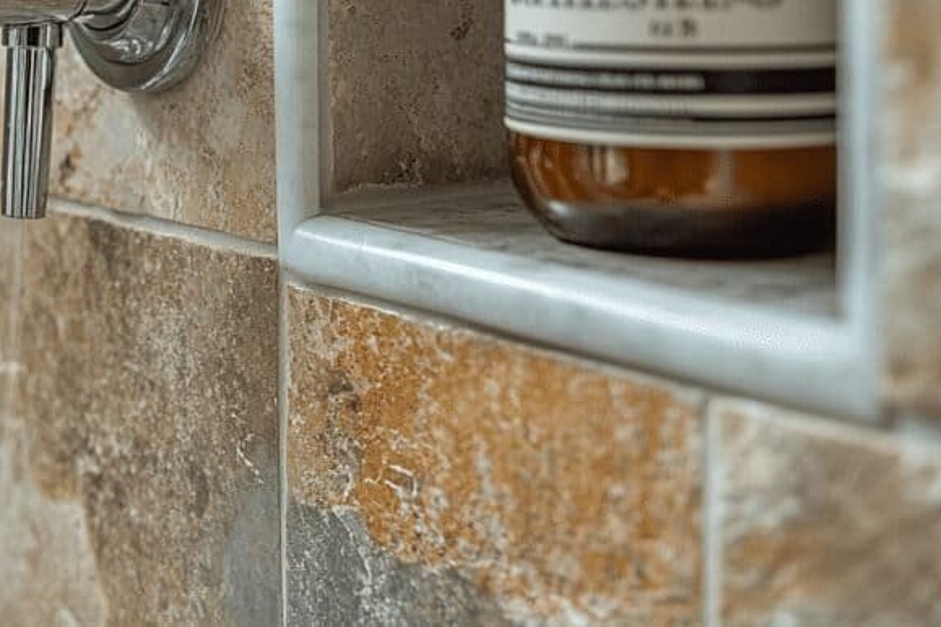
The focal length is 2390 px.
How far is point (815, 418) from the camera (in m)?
0.54
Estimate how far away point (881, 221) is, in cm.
51.8
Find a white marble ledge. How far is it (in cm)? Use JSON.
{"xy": [594, 293], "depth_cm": 58.0}
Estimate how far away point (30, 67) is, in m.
0.73
